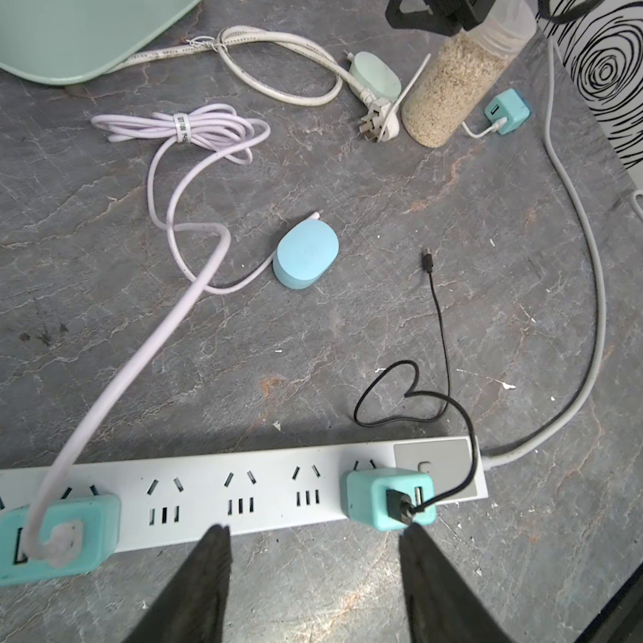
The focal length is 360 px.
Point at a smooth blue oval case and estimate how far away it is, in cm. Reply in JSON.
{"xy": [306, 257], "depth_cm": 29.1}
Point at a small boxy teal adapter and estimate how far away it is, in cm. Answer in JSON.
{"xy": [370, 497], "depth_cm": 20.0}
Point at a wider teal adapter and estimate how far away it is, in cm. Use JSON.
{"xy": [102, 528], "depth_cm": 15.9}
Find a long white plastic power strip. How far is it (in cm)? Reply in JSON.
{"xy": [201, 479], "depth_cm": 21.4}
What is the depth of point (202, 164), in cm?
25.1
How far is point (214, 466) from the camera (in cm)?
21.8
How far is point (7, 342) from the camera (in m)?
0.229
